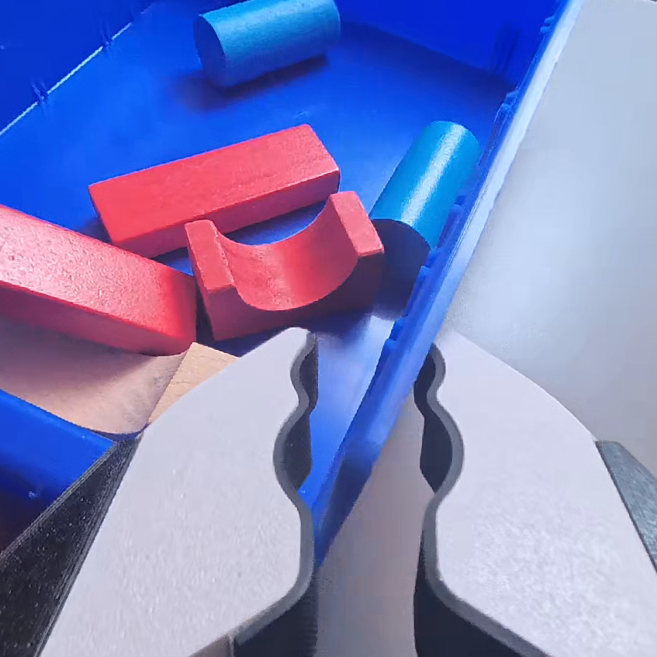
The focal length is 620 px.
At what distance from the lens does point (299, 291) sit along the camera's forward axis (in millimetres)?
210

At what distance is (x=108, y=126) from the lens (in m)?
0.270

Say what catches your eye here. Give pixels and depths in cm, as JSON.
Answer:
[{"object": "flat bar", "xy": [212, 186], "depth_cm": 23.1}, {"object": "red arch block", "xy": [284, 262], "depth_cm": 21.6}, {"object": "wedge block", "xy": [11, 258], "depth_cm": 17.5}, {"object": "cylinder", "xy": [430, 178], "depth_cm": 22.7}]

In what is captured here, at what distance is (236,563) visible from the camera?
0.074 metres

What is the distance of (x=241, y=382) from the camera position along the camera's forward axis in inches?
4.29

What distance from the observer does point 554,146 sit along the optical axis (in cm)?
29.9

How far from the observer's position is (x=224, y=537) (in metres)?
0.078

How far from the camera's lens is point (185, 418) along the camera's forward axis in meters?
0.100

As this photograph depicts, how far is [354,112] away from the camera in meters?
0.290
